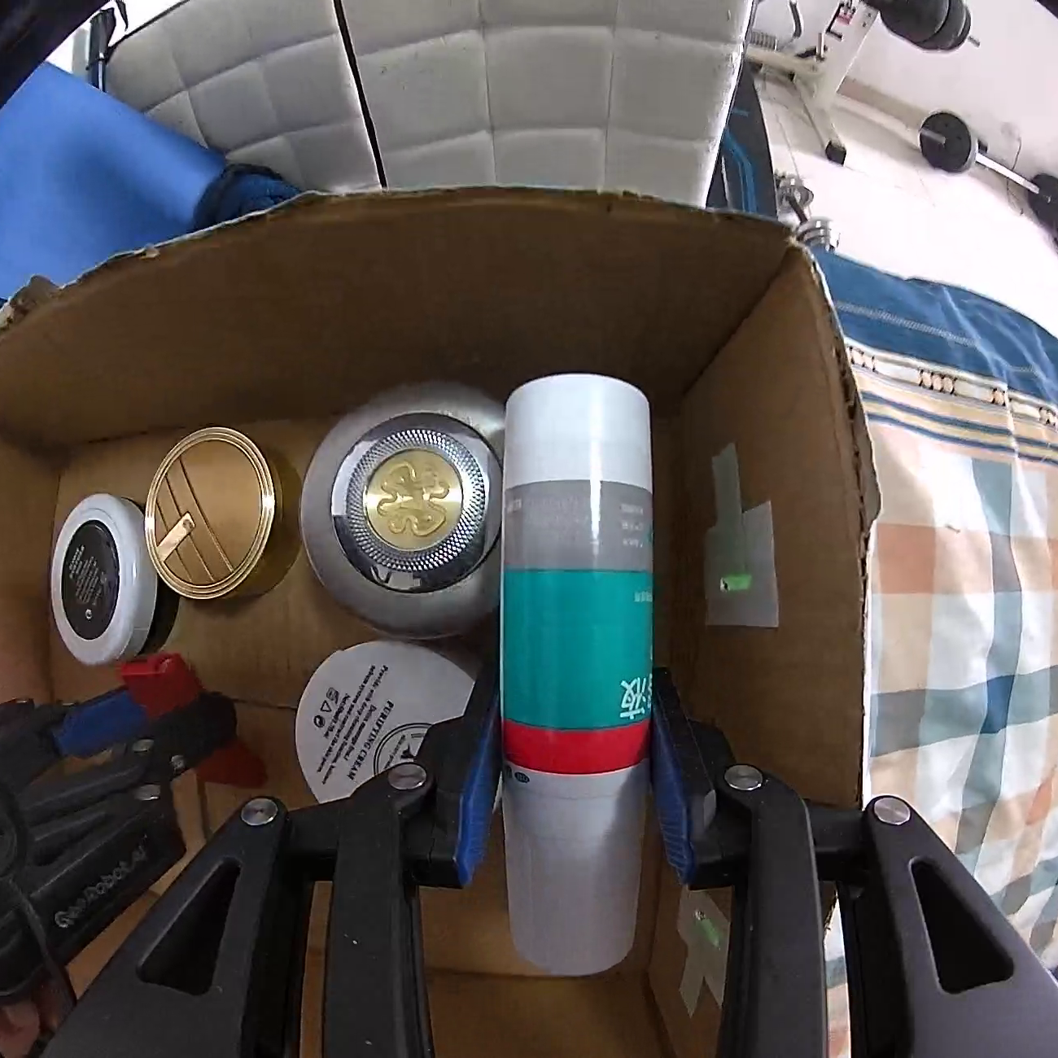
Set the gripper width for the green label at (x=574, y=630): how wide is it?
3.1 centimeters.
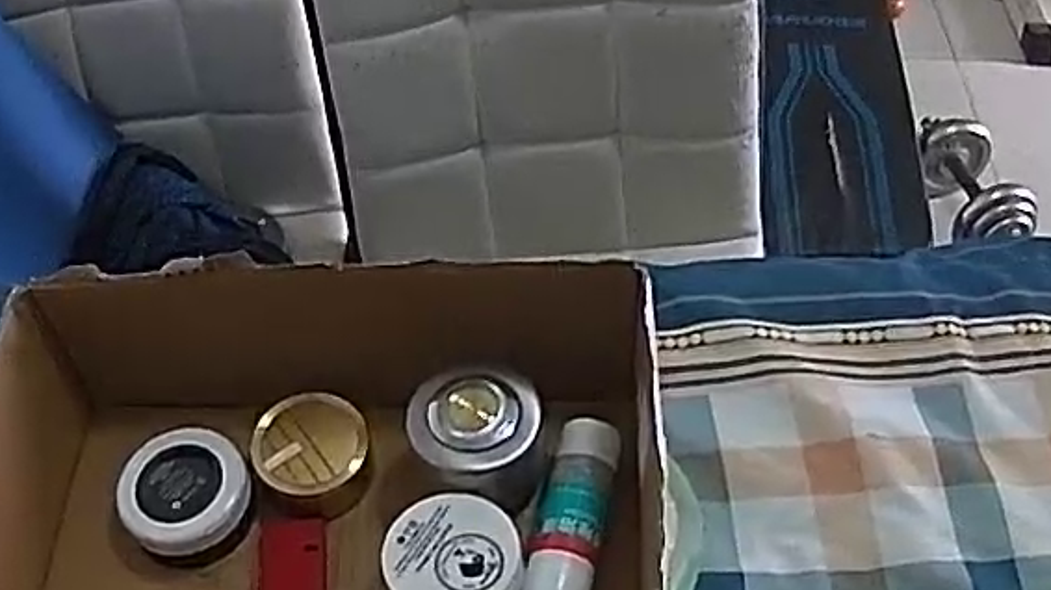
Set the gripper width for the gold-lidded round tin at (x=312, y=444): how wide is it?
6.4 centimeters.
